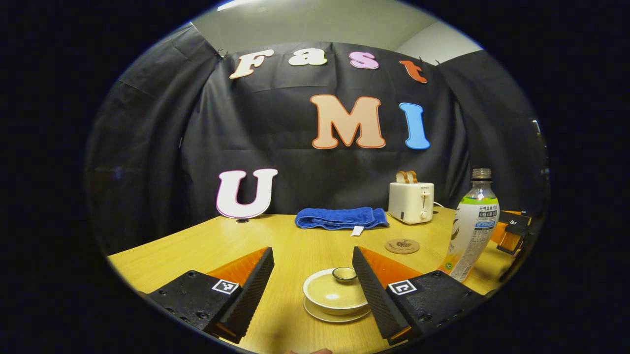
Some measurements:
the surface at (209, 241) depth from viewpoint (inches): 13.5
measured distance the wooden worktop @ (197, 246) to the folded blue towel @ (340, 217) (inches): 20.3
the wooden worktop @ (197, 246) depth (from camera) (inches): 11.7
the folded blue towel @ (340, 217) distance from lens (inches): 23.7
